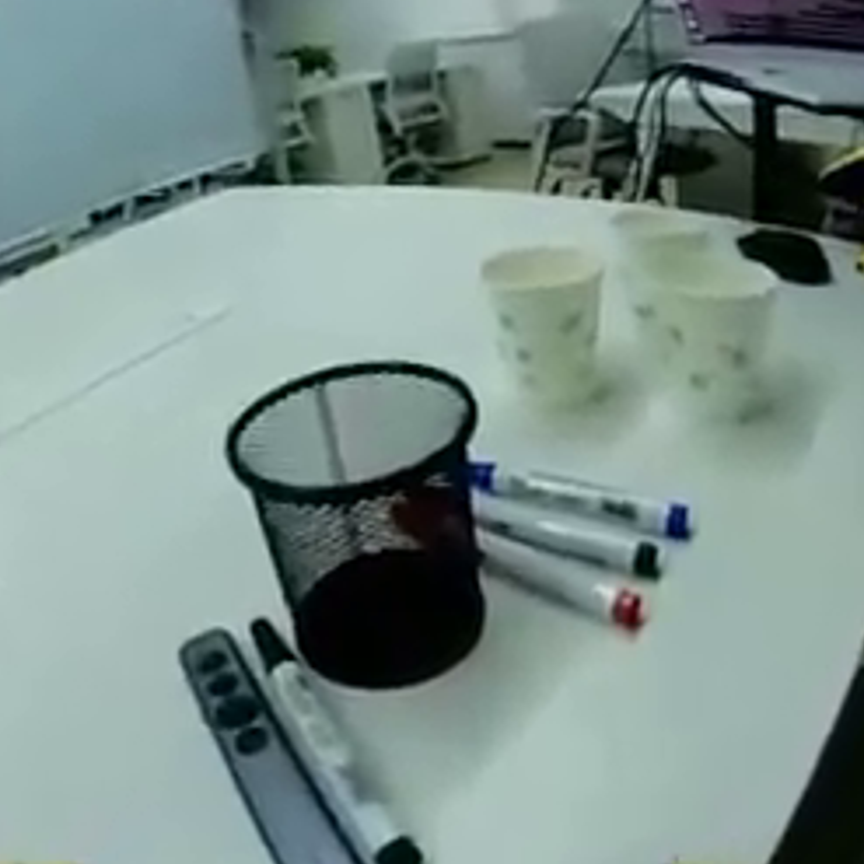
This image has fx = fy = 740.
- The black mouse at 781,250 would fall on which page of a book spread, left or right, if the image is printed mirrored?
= left
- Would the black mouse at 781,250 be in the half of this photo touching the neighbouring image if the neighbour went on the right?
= yes
